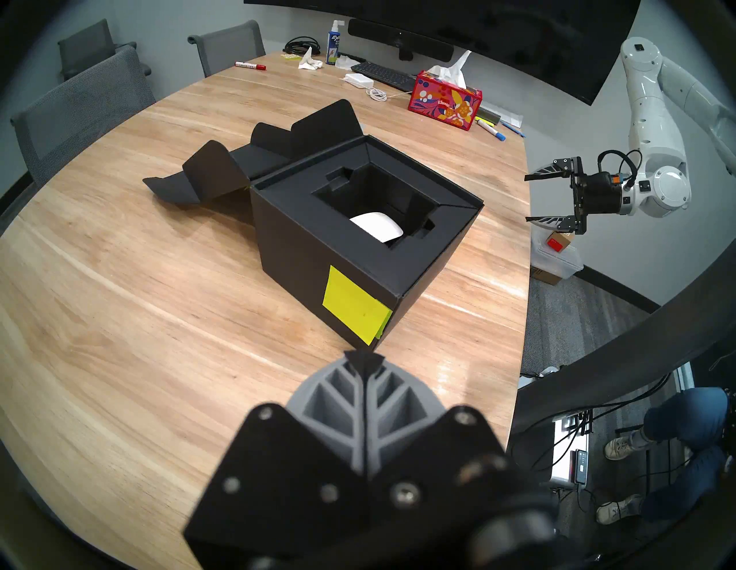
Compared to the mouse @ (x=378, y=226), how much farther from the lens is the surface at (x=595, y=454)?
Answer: About 698 mm
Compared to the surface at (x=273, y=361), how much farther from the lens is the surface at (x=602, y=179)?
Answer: About 55 mm
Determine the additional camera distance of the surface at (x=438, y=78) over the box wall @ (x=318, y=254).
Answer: About 573 mm
